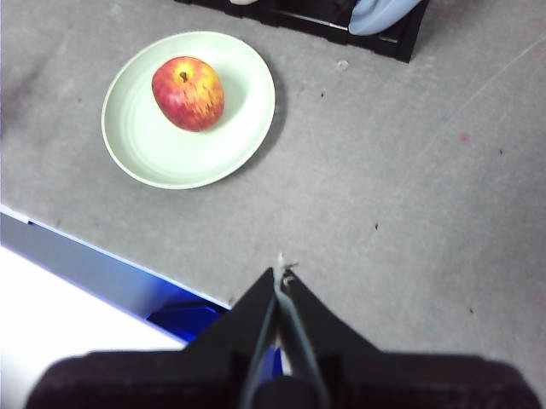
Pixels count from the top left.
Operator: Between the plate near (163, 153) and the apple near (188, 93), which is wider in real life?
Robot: The plate.
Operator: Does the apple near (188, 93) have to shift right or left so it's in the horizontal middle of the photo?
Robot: Right.
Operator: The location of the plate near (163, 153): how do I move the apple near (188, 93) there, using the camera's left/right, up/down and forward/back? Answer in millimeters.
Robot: 42 millimeters left; 53 millimeters down; 56 millimeters forward.
